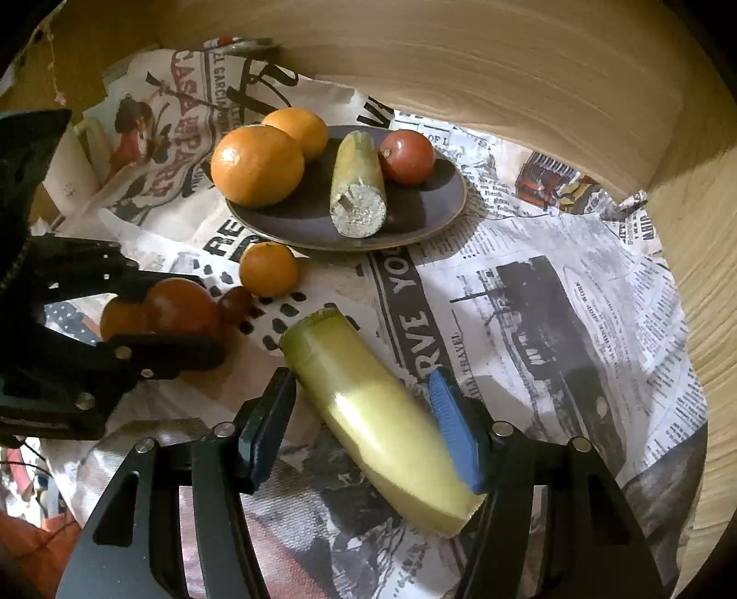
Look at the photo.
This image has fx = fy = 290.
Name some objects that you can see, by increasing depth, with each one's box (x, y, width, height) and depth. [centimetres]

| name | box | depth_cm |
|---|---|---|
| orange fruit | [239, 242, 60, 56] | 14.7 |
| orange fruit | [211, 125, 93, 83] | 15.4 |
| dark oval plate | [228, 126, 238, 126] | 19.1 |
| orange fruit | [262, 107, 67, 56] | 20.5 |

